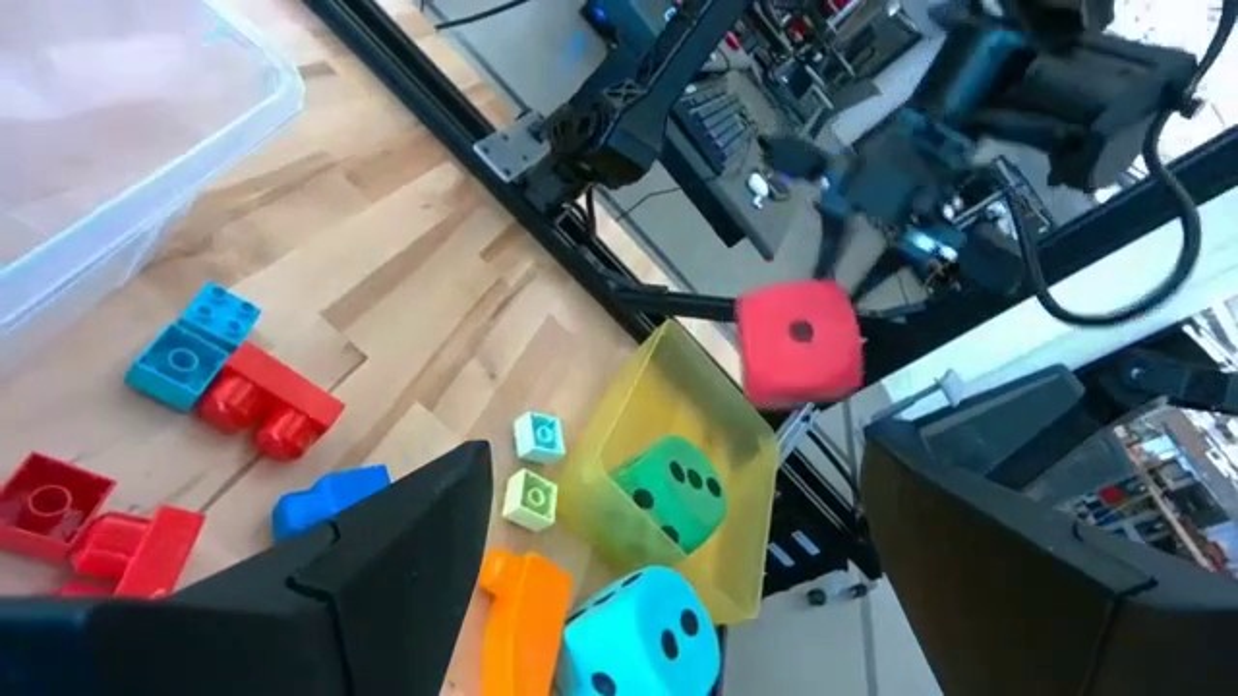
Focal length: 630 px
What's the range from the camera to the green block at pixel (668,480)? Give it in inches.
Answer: It's 18.9 inches away.
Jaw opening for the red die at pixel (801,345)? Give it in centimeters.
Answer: 8.4 centimeters, roughly.
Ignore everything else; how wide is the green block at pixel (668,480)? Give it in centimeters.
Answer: Best guess: 8.3 centimeters.
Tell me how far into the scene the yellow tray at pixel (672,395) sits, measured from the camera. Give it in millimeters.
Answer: 689 millimeters or so.
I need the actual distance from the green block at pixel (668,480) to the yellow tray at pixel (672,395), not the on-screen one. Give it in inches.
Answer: Approximately 8.4 inches.
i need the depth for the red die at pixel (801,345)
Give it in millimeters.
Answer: Approximately 441 millimeters.
